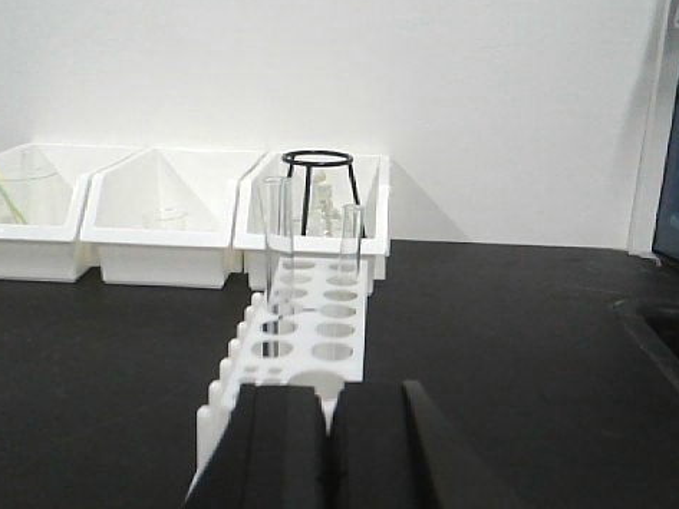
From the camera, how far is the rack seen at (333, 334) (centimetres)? About 41.9 cm
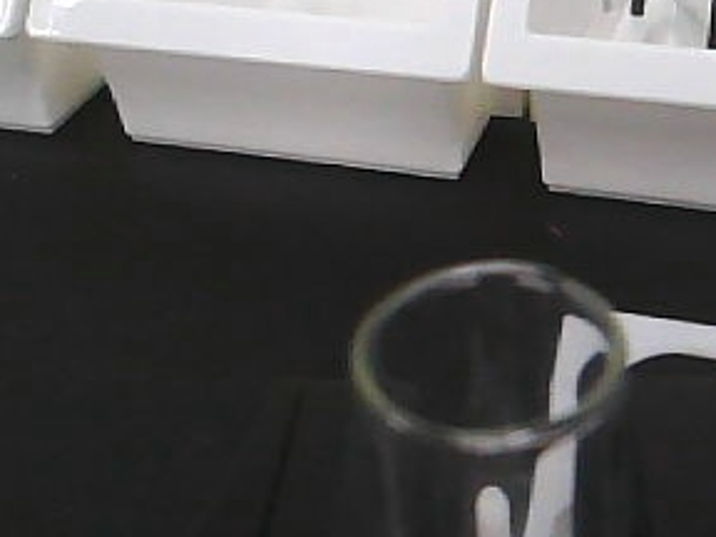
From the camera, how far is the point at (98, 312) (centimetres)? About 38.4 cm
